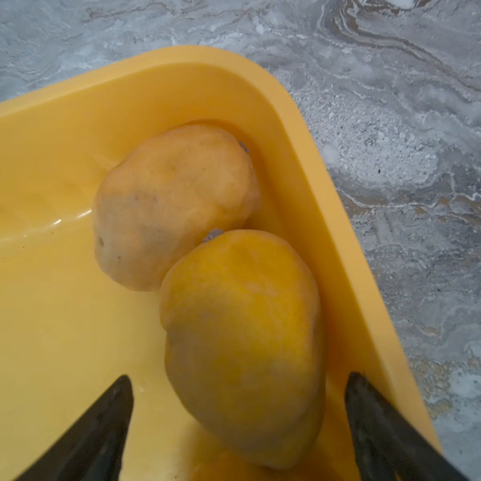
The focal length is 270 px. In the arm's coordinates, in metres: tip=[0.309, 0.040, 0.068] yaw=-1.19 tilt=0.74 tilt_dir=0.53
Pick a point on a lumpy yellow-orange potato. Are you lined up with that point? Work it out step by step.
Lumpy yellow-orange potato: at (238, 316)
Spot straight below the gripper: (243, 390)
Gap right in the image ≈ 0.000 m
Gap up in the image ≈ 0.024 m
Image right, in the arm's axes = (cos(yaw), sin(yaw)) = (cos(-1.19), sin(-1.19)) = (0.372, -0.928)
Image up, in the arm's axes = (-sin(yaw), cos(yaw)) = (0.928, 0.372)
Move = gap right × image right + gap up × image up = 0.000 × (0.372, -0.928) + 0.024 × (0.928, 0.372) = (0.022, 0.009) m
Goal = tip + move = (0.309, 0.040) + (0.022, 0.009) = (0.331, 0.049) m
Length of the move = √(0.022² + 0.009²) = 0.024 m
Lined up (within 0.02 m)? 0.024 ≥ 0.02, so no
